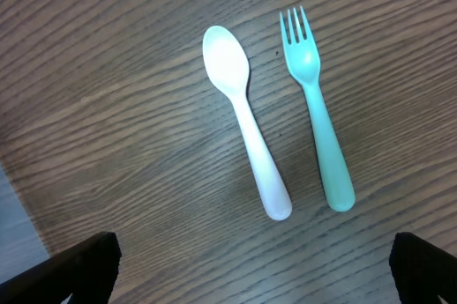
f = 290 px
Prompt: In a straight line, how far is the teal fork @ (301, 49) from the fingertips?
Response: 167 mm

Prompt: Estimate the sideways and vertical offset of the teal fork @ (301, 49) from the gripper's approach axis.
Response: right: 37 mm, up: 46 mm

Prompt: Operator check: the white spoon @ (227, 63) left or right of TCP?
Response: left

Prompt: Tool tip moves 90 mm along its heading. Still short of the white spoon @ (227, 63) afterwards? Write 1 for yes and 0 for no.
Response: 1

